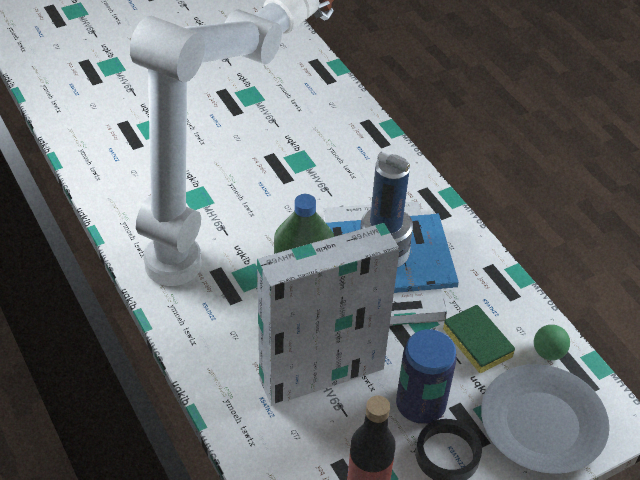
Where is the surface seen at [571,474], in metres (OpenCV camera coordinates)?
(0.368, 0.343, 1.558)

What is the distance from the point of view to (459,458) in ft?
5.151

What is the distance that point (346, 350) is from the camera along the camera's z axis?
1590 millimetres

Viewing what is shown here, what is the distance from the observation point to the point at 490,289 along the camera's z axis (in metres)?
1.787

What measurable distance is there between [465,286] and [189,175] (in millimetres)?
544

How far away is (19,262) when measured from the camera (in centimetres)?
171.3

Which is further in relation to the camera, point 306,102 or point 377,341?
point 306,102

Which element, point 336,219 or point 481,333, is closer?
point 481,333

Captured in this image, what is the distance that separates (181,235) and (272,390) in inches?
11.51

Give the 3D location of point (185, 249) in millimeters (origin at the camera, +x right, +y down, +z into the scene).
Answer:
(-217, 15, 1722)

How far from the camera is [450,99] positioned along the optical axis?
3.125 metres

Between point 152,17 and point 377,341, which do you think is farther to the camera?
point 377,341

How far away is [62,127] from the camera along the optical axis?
6.628 feet

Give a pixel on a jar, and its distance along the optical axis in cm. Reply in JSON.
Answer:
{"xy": [426, 376], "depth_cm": 151.3}

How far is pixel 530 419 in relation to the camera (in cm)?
161.4

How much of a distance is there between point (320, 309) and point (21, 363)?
1.203 meters

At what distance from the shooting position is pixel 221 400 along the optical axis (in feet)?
5.329

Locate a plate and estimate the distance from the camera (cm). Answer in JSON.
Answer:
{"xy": [545, 418], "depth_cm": 161.6}

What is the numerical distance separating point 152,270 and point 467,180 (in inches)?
53.24
